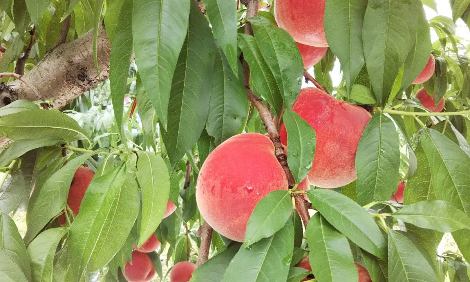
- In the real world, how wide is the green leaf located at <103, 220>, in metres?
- 0.044m.
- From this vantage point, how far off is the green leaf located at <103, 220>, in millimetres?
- 426mm.
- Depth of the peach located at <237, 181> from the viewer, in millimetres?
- 401mm.
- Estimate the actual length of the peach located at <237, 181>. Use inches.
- 3.3in.
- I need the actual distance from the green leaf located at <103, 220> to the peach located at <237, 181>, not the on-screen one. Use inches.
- 4.6in.
